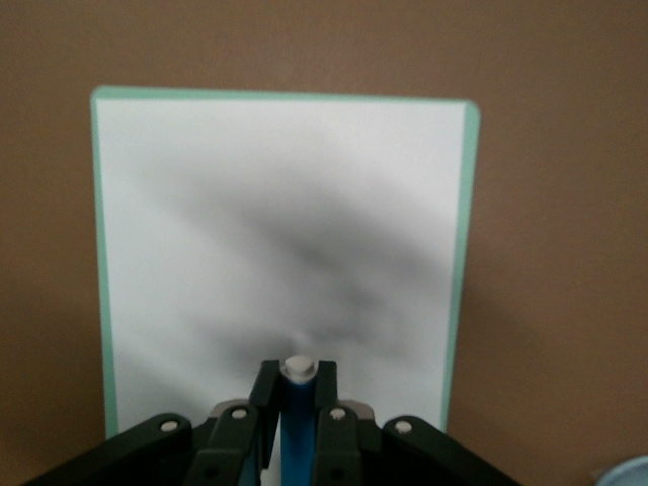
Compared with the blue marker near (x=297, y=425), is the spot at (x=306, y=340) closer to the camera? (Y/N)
N
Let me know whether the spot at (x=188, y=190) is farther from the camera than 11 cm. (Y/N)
Y
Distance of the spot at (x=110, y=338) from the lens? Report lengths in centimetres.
25.1 cm
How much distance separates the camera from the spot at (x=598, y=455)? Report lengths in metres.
0.246 m
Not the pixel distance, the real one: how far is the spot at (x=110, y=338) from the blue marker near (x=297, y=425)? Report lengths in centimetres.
16.6 cm
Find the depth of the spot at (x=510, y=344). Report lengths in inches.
9.4 in
